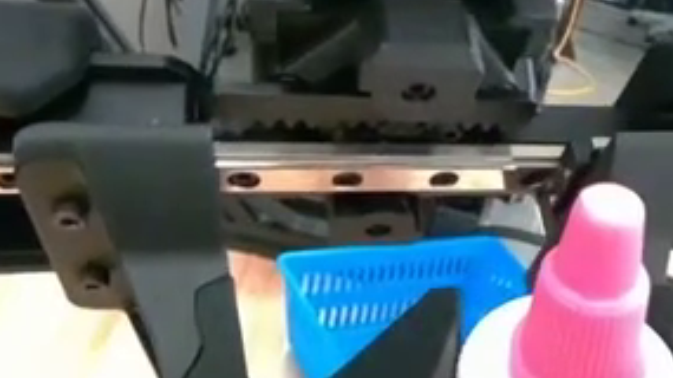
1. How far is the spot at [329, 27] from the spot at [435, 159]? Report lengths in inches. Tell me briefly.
The 3D distance between the spot at [329, 27] and the spot at [435, 159] comes to 1.3 in.
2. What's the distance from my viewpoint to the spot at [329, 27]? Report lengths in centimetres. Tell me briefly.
The camera sees the spot at [329, 27] at a depth of 14.5 cm.
